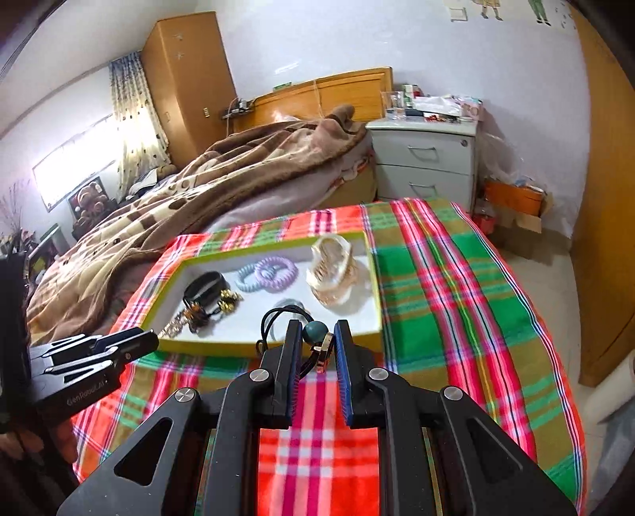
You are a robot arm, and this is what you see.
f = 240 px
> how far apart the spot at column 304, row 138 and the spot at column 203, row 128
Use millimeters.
1229
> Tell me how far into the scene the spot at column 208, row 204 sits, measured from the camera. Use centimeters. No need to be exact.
60
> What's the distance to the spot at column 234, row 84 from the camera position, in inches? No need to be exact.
65
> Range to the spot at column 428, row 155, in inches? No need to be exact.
28
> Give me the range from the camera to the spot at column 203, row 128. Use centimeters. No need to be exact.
163
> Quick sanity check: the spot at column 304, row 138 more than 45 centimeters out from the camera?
Yes
